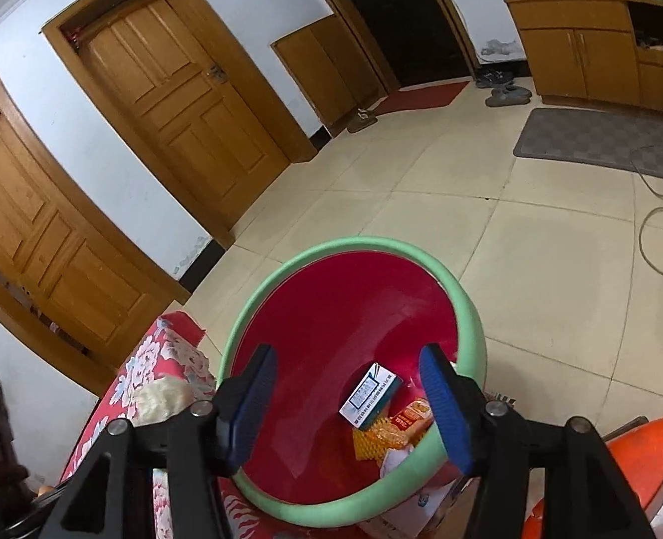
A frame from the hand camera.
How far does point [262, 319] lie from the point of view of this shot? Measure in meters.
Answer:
Looks like 0.316 m.
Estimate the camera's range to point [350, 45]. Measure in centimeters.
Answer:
About 202.4 cm.
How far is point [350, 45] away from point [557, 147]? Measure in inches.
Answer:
75.4 in
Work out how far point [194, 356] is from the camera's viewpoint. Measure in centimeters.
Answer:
Maybe 37.6 cm.
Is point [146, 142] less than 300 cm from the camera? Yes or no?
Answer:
Yes.
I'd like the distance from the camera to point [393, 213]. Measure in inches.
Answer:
The camera is 47.4 in from point [393, 213].
